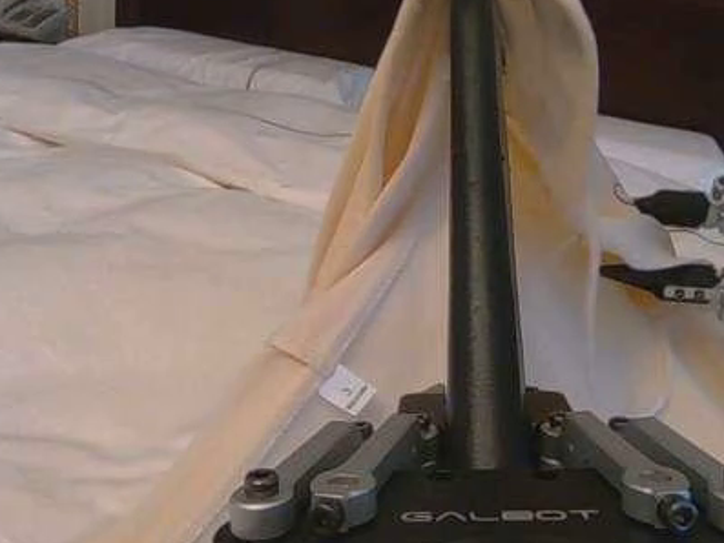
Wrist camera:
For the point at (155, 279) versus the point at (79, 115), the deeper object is the point at (79, 115).
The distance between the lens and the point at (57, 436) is 46 centimeters.
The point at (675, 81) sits 165 centimeters from the camera.
